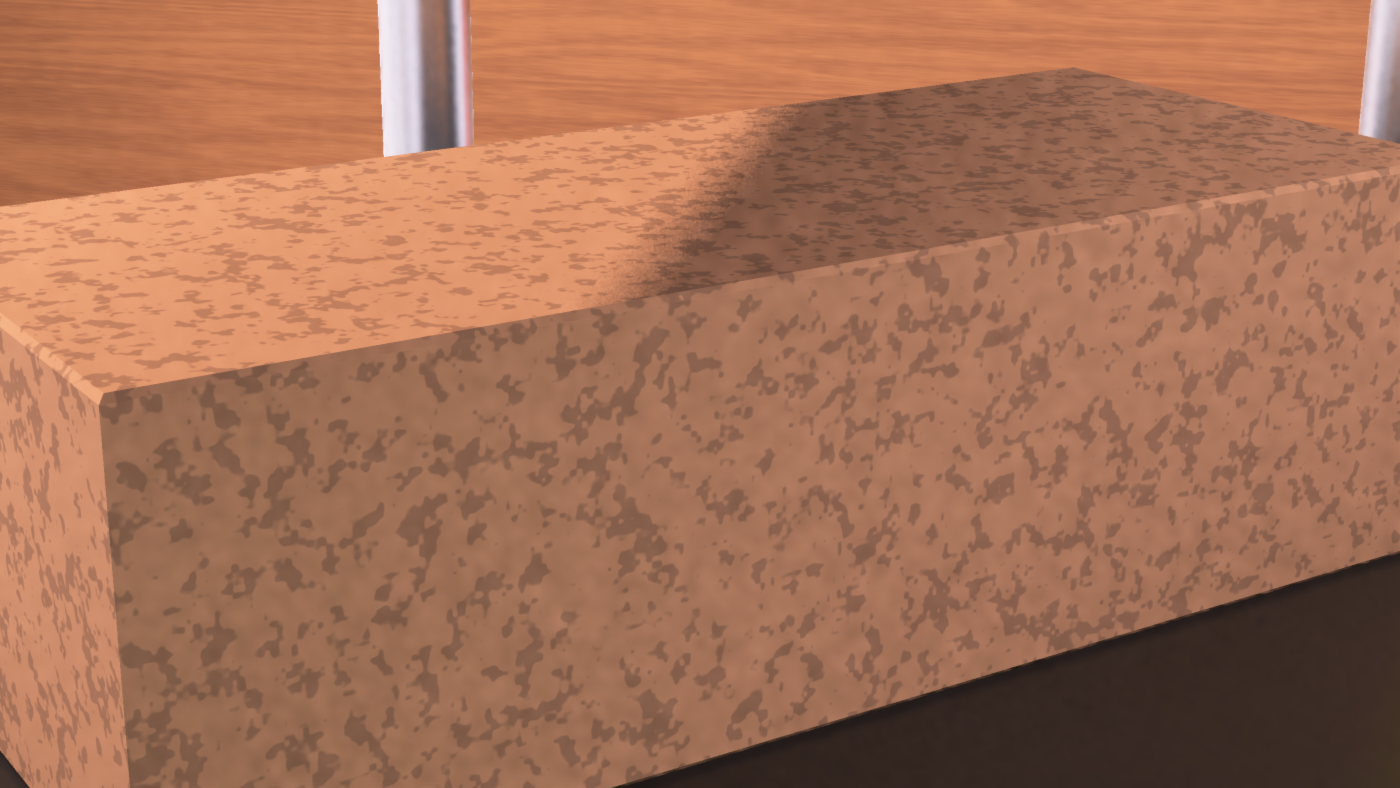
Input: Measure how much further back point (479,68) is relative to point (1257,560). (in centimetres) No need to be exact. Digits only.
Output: 325
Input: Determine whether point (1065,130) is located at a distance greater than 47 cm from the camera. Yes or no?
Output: No.
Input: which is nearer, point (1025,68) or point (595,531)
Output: point (595,531)
